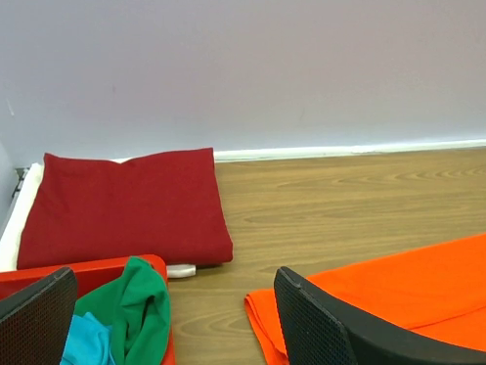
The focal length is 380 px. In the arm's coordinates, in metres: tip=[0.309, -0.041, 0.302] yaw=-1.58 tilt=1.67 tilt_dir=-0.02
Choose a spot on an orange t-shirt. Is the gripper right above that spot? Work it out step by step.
Orange t-shirt: at (437, 292)
Where the gripper would land: below the picture
Offset right in the picture ≈ 0.292 m
Offset up in the picture ≈ 0.179 m
Picture right, in the arm's axes = (cos(yaw), sin(yaw)) = (cos(-1.58), sin(-1.58)) = (-0.009, -1.000)
Picture up, in the arm's axes = (-sin(yaw), cos(yaw)) = (1.000, -0.009)
Move = offset right * picture right + offset up * picture up = 0.292 * (-0.009, -1.000) + 0.179 * (1.000, -0.009) = (0.176, -0.294) m
Goal = tip + move = (0.309, -0.041) + (0.176, -0.294) = (0.485, -0.335) m
Length of the move = sqrt(0.176^2 + (-0.294)^2) = 0.343 m
Lined up (within 0.02 m)? 0.343 >= 0.02, so no
